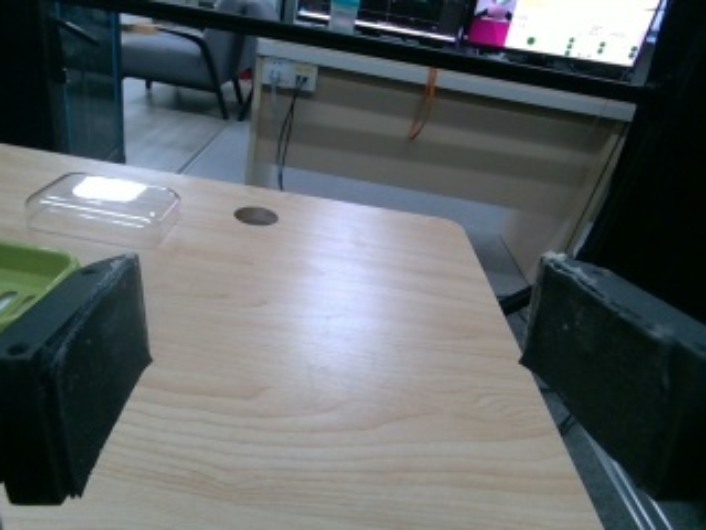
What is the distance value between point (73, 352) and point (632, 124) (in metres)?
1.392

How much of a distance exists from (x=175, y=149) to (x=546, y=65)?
1.718 meters

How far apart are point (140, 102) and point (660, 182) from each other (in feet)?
9.924

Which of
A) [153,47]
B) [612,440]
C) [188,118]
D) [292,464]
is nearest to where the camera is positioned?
[612,440]

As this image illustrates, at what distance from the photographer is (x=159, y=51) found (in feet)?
8.312

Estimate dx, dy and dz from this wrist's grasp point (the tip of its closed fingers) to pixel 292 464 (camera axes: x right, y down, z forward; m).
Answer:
(-0.033, 0.105, 0.153)

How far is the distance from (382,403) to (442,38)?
1.572m

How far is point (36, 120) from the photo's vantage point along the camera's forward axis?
3.905 ft

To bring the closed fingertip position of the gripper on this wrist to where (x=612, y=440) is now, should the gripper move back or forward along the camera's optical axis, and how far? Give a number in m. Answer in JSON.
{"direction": "back", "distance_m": 0.029}

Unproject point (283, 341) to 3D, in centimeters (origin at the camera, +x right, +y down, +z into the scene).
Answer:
(-5.3, 5.7, 35.7)

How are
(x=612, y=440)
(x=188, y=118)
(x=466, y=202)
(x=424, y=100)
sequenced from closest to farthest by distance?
(x=612, y=440)
(x=424, y=100)
(x=466, y=202)
(x=188, y=118)

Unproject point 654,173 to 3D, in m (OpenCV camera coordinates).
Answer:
(0.701, -0.215, 1.182)

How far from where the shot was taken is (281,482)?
255mm

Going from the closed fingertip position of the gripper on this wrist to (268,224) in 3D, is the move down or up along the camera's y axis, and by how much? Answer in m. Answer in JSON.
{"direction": "up", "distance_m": 0.052}

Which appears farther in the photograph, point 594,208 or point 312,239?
point 594,208

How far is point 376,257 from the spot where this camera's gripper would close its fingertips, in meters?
0.390

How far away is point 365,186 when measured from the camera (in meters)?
1.604

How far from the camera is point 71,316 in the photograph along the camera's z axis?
0.067m

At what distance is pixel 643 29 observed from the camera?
155.5 centimetres

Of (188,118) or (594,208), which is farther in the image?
(188,118)

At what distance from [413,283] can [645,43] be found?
153.6 centimetres

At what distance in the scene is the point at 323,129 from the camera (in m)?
1.500

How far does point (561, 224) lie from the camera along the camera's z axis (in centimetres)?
166.1

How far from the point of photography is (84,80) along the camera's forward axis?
5.168 ft

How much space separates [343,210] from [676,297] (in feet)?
3.266

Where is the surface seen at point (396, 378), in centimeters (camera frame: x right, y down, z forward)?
(3.0, 8.1, 34.4)

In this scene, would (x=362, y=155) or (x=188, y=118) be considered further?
(x=188, y=118)
